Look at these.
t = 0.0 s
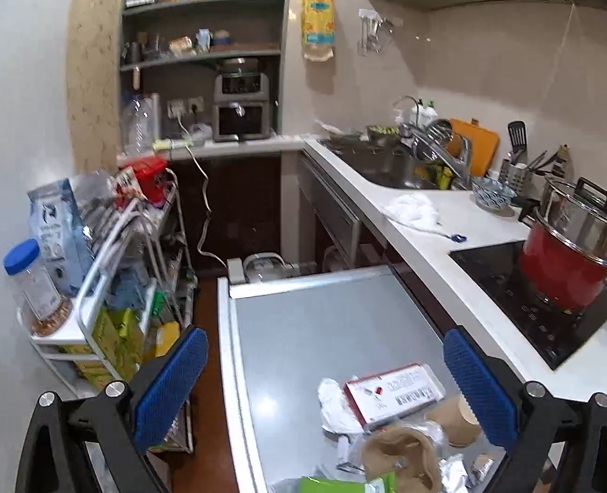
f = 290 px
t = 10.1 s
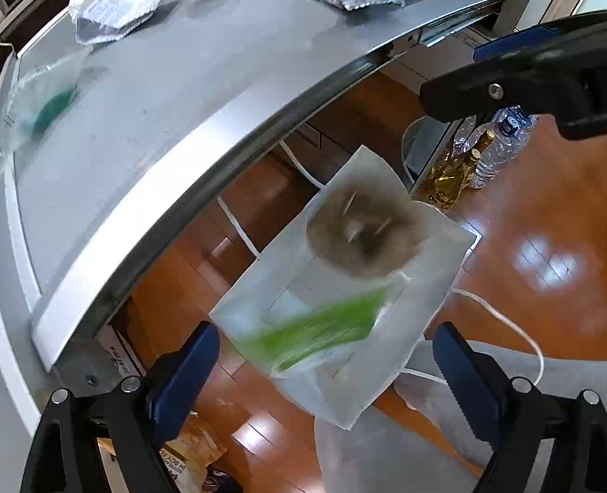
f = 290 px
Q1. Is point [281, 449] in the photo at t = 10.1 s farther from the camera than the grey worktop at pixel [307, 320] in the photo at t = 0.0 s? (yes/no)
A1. Yes

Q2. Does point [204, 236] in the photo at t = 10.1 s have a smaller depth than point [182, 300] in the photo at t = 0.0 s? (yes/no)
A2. Yes

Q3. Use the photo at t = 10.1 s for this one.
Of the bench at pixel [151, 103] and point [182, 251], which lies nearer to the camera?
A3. The bench at pixel [151, 103]

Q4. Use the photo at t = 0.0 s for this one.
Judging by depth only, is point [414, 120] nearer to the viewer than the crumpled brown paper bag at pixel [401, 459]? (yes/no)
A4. No

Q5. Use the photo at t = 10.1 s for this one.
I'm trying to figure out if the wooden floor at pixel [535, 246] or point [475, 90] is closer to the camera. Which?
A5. Point [475, 90]

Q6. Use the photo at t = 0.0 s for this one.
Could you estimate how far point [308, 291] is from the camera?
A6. 0.572 m

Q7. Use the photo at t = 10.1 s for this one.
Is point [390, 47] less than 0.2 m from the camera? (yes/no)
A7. Yes

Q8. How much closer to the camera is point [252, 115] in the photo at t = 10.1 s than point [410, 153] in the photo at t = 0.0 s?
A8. 1.134 m

